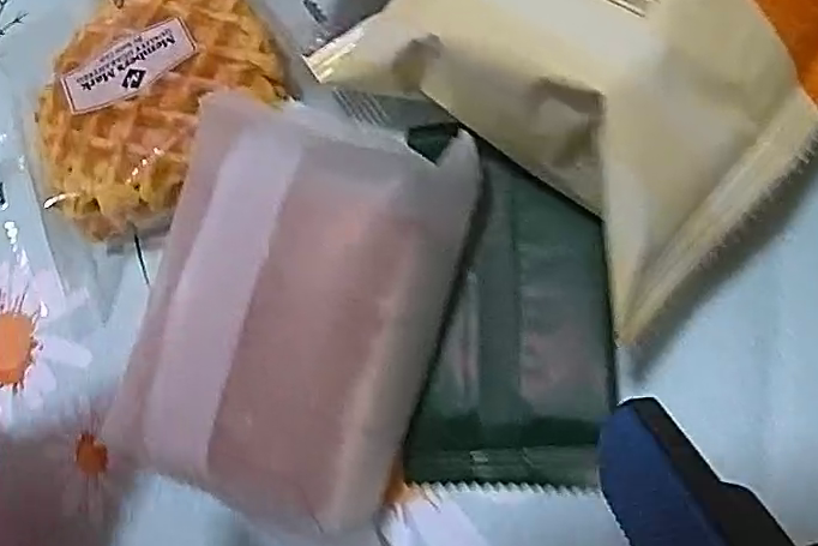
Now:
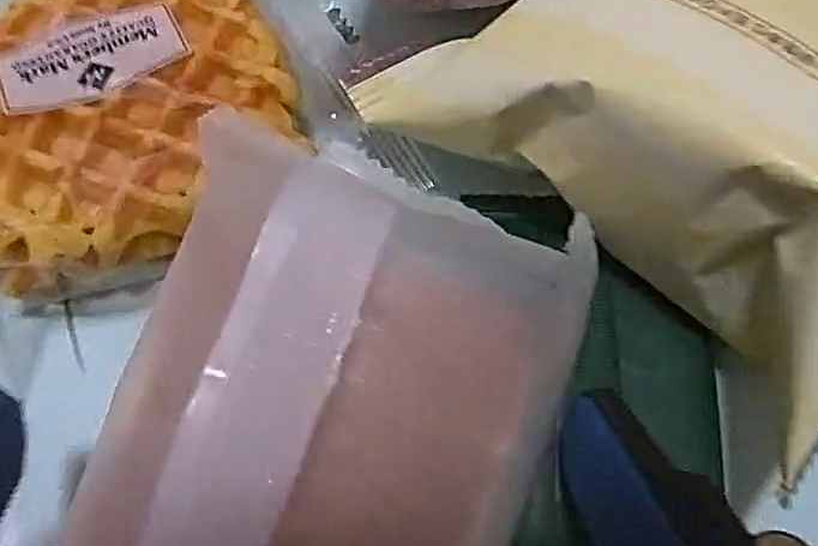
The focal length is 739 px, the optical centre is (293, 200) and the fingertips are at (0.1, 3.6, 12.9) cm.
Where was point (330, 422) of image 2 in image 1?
[263, 294]
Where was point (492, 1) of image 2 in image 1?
out of view
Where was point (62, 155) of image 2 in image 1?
[115, 137]
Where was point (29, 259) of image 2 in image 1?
[101, 212]
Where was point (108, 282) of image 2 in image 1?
[159, 222]
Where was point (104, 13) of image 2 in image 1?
[138, 31]
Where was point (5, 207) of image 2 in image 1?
[81, 178]
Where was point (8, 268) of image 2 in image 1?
[89, 220]
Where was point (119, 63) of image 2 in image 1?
[148, 66]
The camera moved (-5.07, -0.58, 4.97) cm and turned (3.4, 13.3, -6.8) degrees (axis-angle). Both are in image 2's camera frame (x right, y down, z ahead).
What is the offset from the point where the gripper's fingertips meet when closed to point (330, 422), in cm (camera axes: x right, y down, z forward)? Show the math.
Same point in image 1: (263, 294)
Lens distortion: small
Without the rotation = (263, 294) rotated by (-3.4, -13.3, 6.8) degrees = (71, 329)
Parallax in x = 71 - 330 = -259 px
Pixels from centre = 71 - 293 = -222 px
Depth = (focal length × move right - pixels from centre × move ahead) / parallax = (739 × (-5.07) - (-222) × 4.97) / (-259) = (-3746.73 - (-1103.34)) / (-259) = -2643.39 / (-259) = 10.2 cm
Right of the camera = (x - centre x) × depth / focal length = (330 - 293) × 10.2 / 739 = 0.5 cm
Down from the camera = (y - centre y) × depth / focal length = (422 - 200) × 10.2 / 739 = 3.1 cm
Offset = (right, down, depth) - fingertips = (0.5, 3.1, 10.2) - (0.1, 3.6, 12.9) = (0.4, -0.5, -2.7) cm
Would closing now pinch that exact spot? maybe
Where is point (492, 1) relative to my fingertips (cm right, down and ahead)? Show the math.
Same point in image 1: out of view, so can't triangulate
Depth by eye ≈ 15.7 cm
Right of the camera ≈ 4.4 cm
Down from the camera ≈ -4.5 cm
Offset = (right, down, depth) - fingertips = (4.4, -4.5, 15.7) - (0.1, 3.6, 12.9) = (4.3, -8.1, 2.8) cm
Would closing now pinch that exact spot? no
